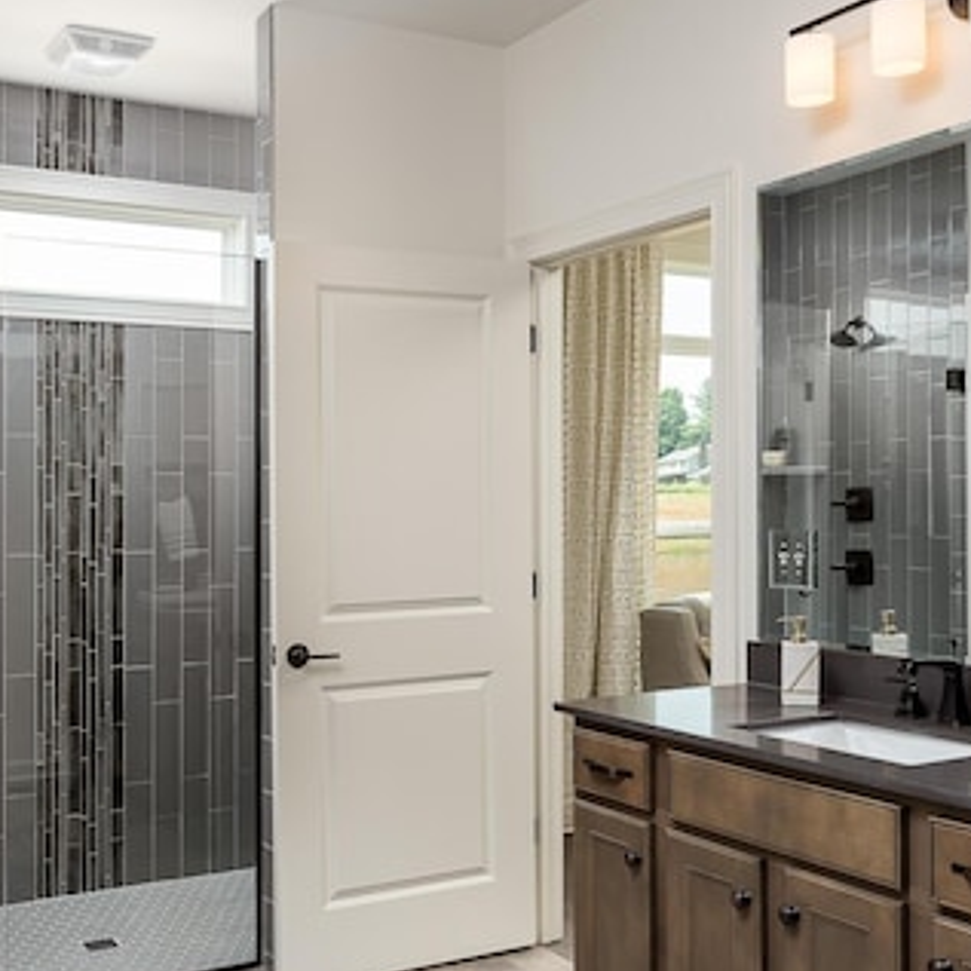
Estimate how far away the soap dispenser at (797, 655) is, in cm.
289.5
